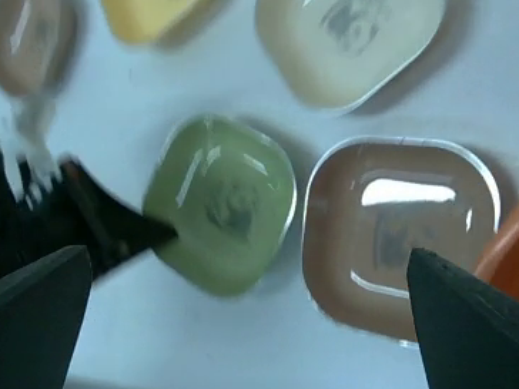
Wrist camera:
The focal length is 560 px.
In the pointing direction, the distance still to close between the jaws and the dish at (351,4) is 0.329 m.
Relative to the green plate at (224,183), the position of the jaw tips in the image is lower.
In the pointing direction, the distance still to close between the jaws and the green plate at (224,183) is 0.261 m.
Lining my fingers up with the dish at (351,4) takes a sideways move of 0.072 m right.
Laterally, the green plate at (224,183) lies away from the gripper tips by 0.036 m left.
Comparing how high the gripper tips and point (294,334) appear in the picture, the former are higher.
